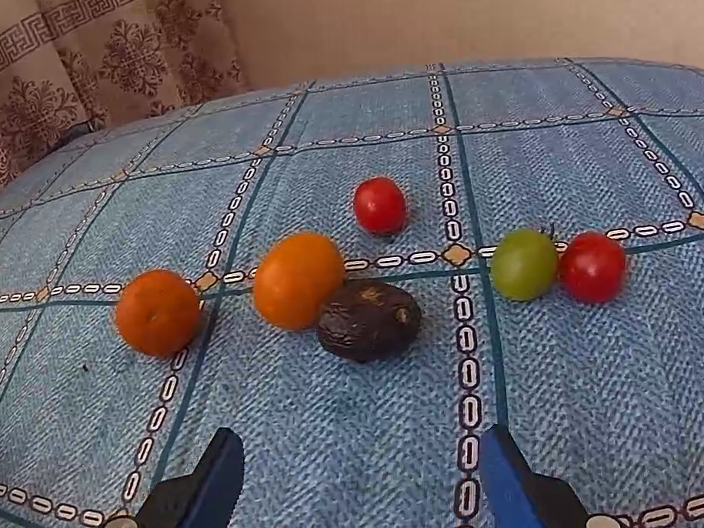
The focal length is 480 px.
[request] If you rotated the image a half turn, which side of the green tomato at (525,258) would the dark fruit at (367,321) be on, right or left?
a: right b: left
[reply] a
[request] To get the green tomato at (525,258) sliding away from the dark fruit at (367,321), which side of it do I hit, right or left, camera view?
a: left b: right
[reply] a
